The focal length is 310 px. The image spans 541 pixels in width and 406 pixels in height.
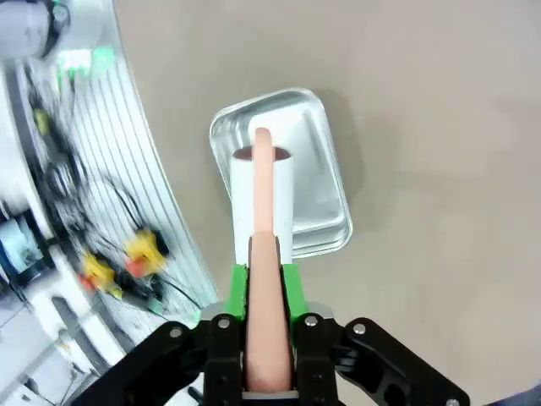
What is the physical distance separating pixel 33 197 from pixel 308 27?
86.7 centimetres

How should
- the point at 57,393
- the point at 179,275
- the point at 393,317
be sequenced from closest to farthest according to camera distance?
the point at 393,317, the point at 179,275, the point at 57,393

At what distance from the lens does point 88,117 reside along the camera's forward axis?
61.0 centimetres

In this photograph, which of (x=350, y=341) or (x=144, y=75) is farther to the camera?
(x=144, y=75)

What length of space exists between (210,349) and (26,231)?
99.7cm

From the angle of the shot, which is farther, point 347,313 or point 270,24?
point 347,313

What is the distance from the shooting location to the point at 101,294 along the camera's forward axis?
2.694ft

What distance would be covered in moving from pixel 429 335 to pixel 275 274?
40.2 centimetres

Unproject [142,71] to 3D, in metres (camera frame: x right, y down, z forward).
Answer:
(-0.185, -0.196, 0.385)

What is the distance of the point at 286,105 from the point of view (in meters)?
0.308

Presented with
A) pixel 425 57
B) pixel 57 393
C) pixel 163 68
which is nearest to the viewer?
pixel 425 57

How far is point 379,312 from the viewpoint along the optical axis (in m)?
0.420

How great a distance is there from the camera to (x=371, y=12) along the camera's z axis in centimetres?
28.7

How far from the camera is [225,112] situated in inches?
12.60

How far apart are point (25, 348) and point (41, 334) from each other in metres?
0.111

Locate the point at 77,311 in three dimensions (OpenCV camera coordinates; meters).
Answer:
(-0.650, 0.347, 0.844)

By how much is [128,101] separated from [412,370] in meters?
0.650

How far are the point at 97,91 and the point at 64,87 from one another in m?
0.083

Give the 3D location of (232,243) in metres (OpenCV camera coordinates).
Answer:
(-0.057, 0.051, 0.444)

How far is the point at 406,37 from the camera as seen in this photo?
0.943 feet

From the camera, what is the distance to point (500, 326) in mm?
373

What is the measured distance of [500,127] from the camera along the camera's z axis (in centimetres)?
28.9

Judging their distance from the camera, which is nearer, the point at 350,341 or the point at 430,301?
the point at 350,341
